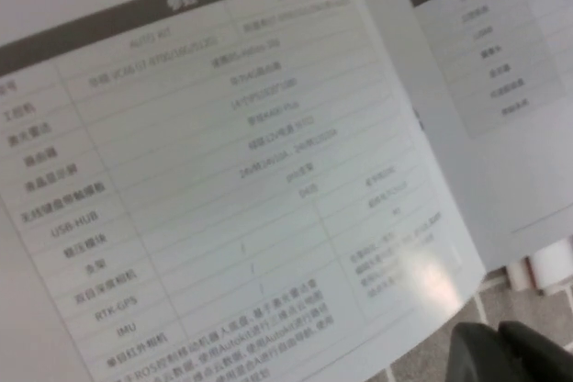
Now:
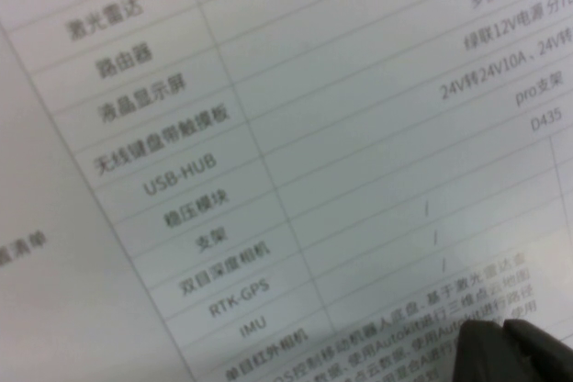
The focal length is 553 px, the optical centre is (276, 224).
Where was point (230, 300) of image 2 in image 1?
[110, 310]
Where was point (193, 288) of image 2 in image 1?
[83, 300]
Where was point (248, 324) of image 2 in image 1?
[123, 327]
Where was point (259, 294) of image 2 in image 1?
[130, 306]
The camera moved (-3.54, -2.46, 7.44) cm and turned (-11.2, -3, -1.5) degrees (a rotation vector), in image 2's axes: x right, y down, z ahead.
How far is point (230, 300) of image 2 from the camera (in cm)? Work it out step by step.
Match in image 1: (110, 310)
Lens distortion: small
Without the rotation = (110, 310) rotated by (11.2, 3, 1.5) degrees = (142, 197)
Parallax in y = 197 − 300 = -103 px
Pixels from centre = 197 − 224 = -27 px
Depth = (focal length × move down − pixels from centre × move ahead) / parallax = (553 × (-2.46) − (-27) × 7.44) / (-103) = (-1360.38 − (-200.88)) / (-103) = -1159.5 / (-103) = 11.3 cm
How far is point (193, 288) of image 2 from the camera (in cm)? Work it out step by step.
Match in image 1: (83, 300)
Lens distortion: small
Without the rotation = (83, 300) rotated by (11.2, 3, 1.5) degrees = (116, 186)
Parallax in y = 186 − 288 = -102 px
Pixels from centre = 186 − 224 = -38 px
Depth = (focal length × move down − pixels from centre × move ahead) / parallax = (553 × (-2.46) − (-38) × 7.44) / (-102) = (-1360.38 − (-282.72)) / (-102) = -1077.66 / (-102) = 10.6 cm
